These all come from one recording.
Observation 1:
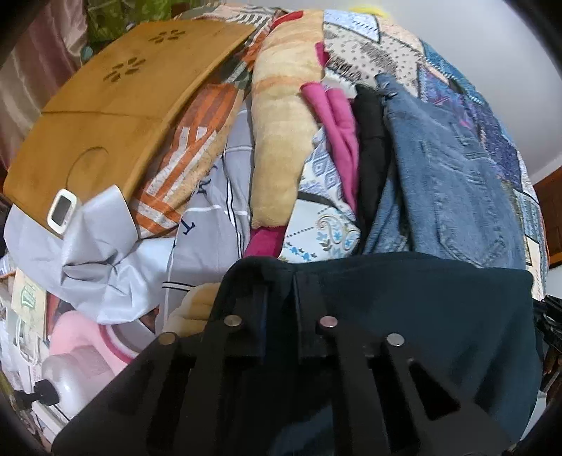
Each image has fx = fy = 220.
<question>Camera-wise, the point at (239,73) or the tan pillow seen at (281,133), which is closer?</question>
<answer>the tan pillow seen at (281,133)</answer>
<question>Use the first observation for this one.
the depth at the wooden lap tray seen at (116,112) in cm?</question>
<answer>roughly 18.3 centimetres</answer>
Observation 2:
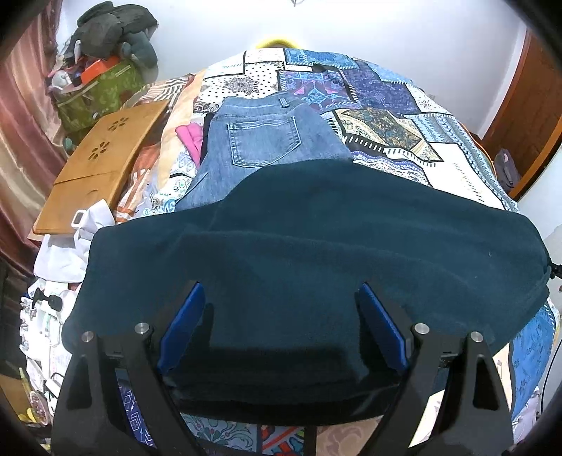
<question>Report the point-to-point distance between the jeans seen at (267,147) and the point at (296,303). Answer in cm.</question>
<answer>roughly 24.9 centimetres</answer>
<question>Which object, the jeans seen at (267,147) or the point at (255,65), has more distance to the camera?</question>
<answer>the point at (255,65)</answer>
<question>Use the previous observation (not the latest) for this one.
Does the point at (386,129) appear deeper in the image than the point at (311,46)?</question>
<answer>nope</answer>
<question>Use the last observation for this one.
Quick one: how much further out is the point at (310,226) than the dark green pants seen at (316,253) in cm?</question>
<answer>roughly 3.3 centimetres</answer>
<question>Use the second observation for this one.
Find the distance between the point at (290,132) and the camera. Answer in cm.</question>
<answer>roughly 31.9 centimetres</answer>
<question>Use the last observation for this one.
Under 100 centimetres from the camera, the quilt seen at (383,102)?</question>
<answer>yep</answer>
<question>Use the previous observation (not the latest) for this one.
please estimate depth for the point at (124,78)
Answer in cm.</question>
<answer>roughly 20.2 centimetres</answer>
